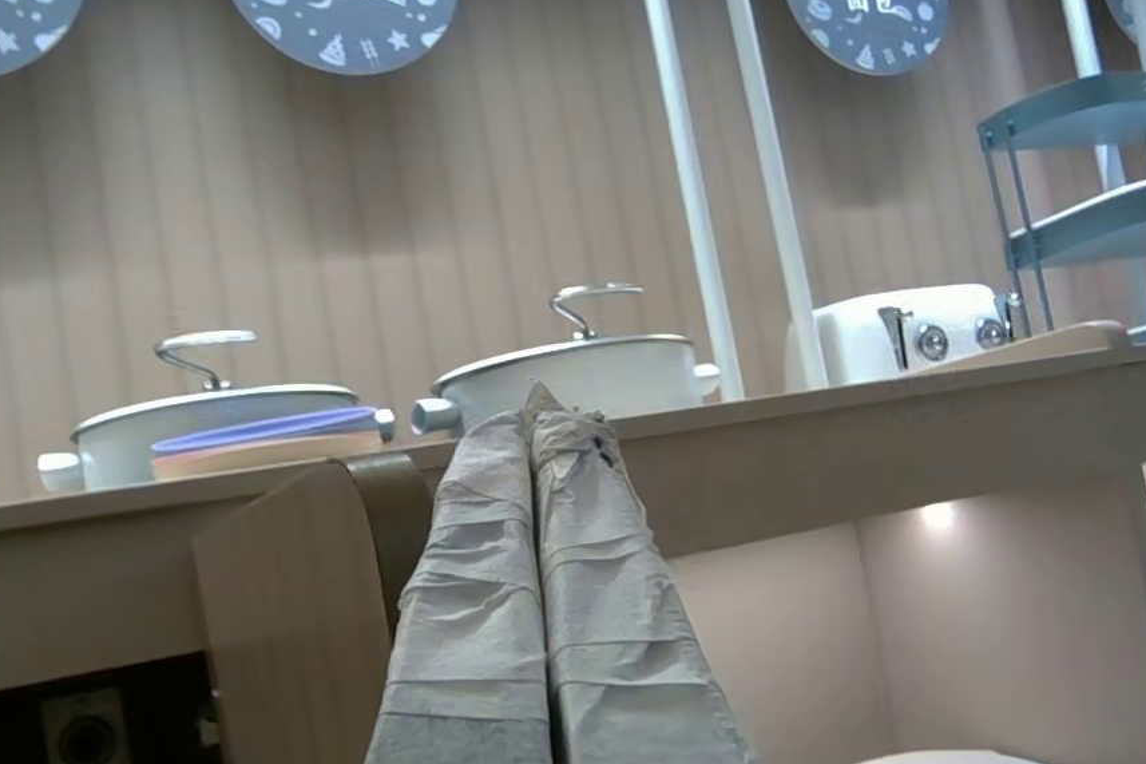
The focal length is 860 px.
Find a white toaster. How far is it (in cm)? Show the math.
Position in the image: (903, 331)
Endpoints: (822, 348), (1008, 309)
Size in pixels = √((1008 - 822)² + (348 - 309)²) = 190 px
True size ≈ 27.6 cm
Distance from the camera = focal length · true size / size in pixels = 860 · 27.6 / 190 = 124.9 cm
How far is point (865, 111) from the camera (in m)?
1.61
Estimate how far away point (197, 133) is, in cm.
126.9
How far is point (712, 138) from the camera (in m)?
1.48
